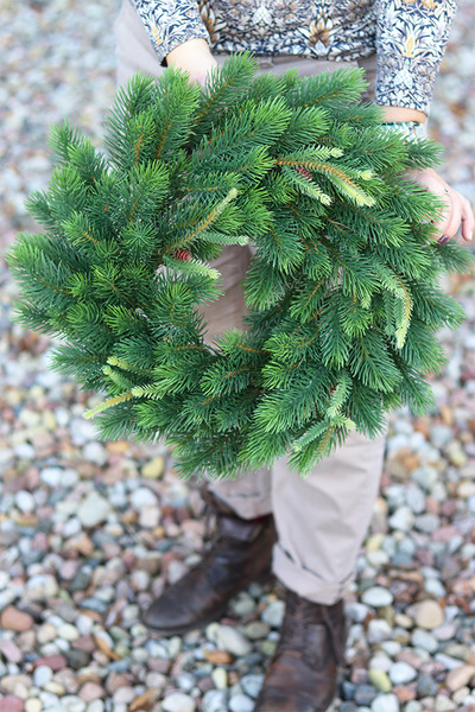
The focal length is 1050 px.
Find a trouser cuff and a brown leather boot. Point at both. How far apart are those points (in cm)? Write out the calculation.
Trouser cuff: pixel (306, 579), depth ≈ 168.0 cm
Brown leather boot: pixel (215, 573), depth ≈ 183.7 cm
Difference across the image ≈ 15.2 cm
Depth difference = 183.7 - 168.0 = 15.7 cm
Total distance = sqrt(difference across the image^2 + depth difference^2) = sqrt(15.2^2 + 15.7^2) = 21.9 cm
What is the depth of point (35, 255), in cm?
125.7
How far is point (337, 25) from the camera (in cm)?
141.1
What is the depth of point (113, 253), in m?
1.266
